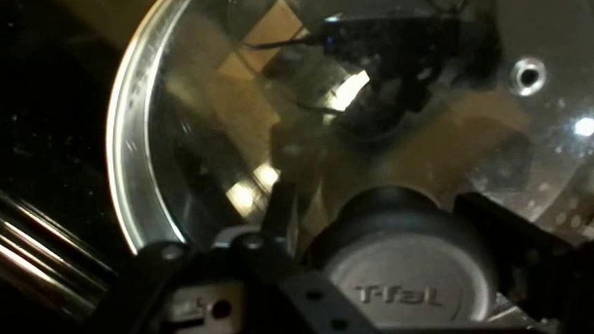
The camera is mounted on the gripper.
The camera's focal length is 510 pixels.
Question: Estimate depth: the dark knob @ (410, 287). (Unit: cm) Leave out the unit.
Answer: 15

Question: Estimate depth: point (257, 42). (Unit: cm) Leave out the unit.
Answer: 19

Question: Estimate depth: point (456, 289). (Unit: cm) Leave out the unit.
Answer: 15

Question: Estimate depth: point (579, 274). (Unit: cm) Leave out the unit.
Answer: 11

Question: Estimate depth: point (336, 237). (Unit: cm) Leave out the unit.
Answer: 15

